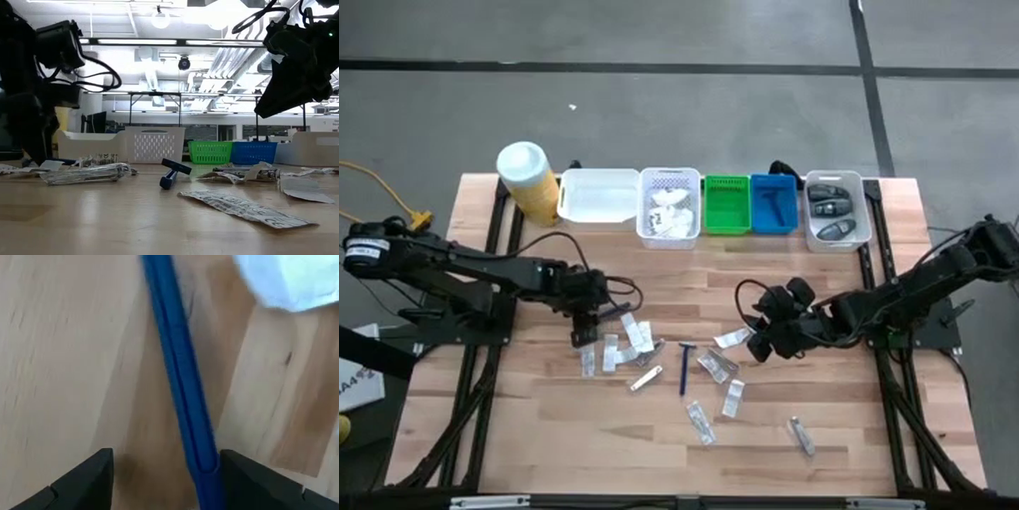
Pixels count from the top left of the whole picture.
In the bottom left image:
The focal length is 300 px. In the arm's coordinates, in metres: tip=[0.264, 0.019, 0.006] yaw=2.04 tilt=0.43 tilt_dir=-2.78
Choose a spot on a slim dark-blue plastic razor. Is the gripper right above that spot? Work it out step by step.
Slim dark-blue plastic razor: at (183, 405)
Going straight down, the gripper lands at: (167, 467)
Error right in the image ≈ 0.005 m
Error up in the image ≈ 0.022 m
Image right, in the arm's axes = (cos(yaw), sin(yaw)) = (cos(2.04), sin(2.04)) = (-0.452, 0.892)
Image up, in the arm's axes = (-sin(yaw), cos(yaw)) = (-0.892, -0.452)
Move = error right × image right + error up × image up = 0.005 × (-0.452, 0.892) + 0.022 × (-0.892, -0.452) = (-0.022, -0.005) m
New position = tip + move = (0.264, 0.019) + (-0.022, -0.005) = (0.242, 0.014) m
Length of the move = √((-0.022)² + (-0.005)²) = 0.023 m
Lined up (within 0.02 m)? 0.023 ≥ 0.02, so no
